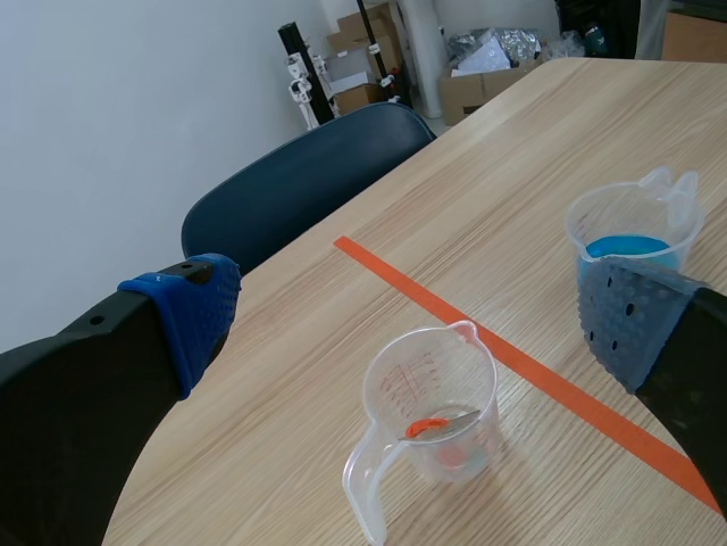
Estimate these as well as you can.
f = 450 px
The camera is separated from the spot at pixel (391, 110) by 72 centimeters.
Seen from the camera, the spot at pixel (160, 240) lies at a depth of 118 centimeters.
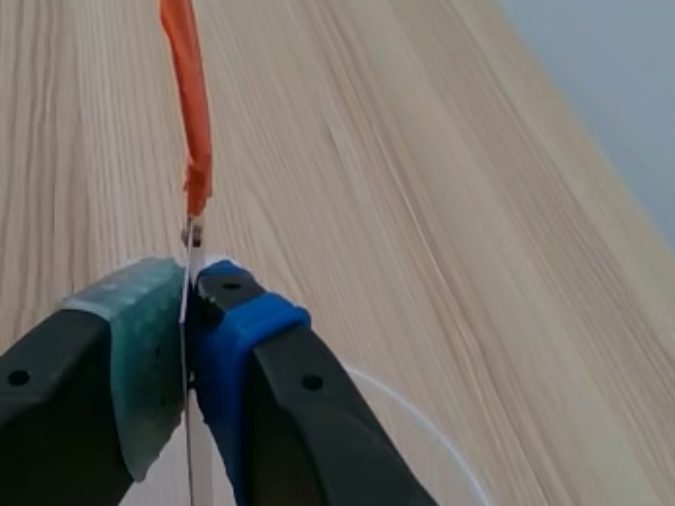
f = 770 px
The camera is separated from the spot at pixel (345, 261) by 36 centimeters.
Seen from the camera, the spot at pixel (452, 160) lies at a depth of 47 centimeters.
